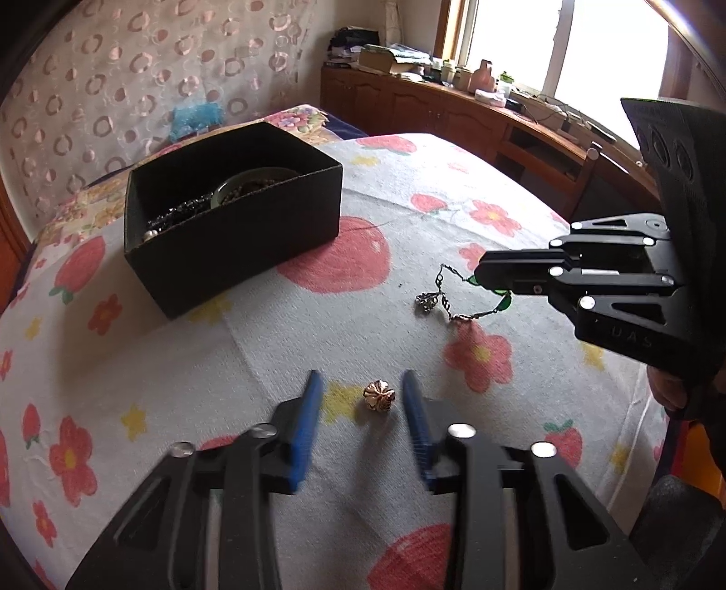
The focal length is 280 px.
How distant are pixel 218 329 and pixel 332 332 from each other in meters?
0.06

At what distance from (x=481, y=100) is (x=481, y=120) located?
0.396 ft

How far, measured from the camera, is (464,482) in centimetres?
5.8

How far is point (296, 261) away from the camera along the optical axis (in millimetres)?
173

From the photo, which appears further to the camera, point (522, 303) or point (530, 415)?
point (522, 303)

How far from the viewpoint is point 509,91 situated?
1004 mm

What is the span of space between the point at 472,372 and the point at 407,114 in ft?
5.24

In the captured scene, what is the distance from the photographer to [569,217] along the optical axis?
0.57 metres

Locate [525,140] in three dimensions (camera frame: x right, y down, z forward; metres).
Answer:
(0.715, -0.737, 0.911)

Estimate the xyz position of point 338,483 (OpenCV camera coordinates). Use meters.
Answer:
(-0.010, 0.074, 0.102)

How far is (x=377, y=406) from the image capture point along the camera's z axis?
0.12 meters

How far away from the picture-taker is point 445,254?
0.19 m

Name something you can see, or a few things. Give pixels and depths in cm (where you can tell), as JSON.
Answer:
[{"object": "wooden cabinet", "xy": [409, 105], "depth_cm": 122.1}, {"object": "silver chain bracelet", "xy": [443, 295]}, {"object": "small rose-gold flower ring", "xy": [379, 396]}, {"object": "black box", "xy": [232, 213], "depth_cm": 12.0}, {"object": "strawberry-and-flower sheet", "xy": [318, 327], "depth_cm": 14.7}]

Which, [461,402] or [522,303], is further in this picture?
[522,303]

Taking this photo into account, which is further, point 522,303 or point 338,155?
point 338,155

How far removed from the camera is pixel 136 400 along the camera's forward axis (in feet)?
0.35

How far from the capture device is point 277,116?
3.443ft

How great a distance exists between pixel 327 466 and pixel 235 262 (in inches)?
4.55
